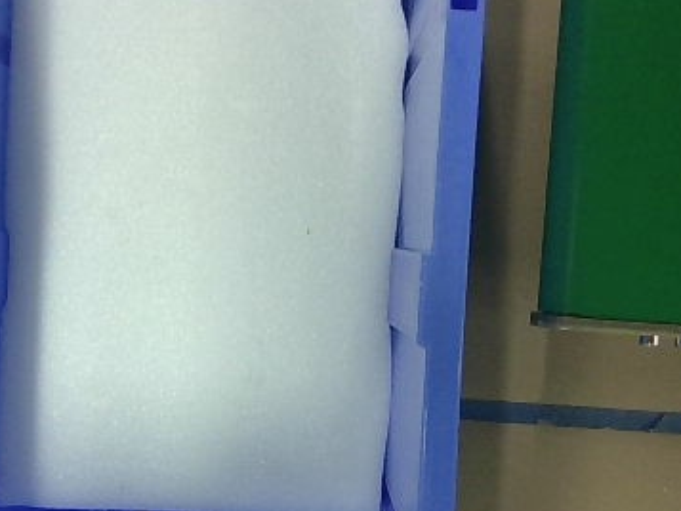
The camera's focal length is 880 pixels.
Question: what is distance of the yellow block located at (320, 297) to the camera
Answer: The camera can't see the yellow block from here.

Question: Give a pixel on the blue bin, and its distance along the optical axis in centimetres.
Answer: (159, 246), 37.1 cm

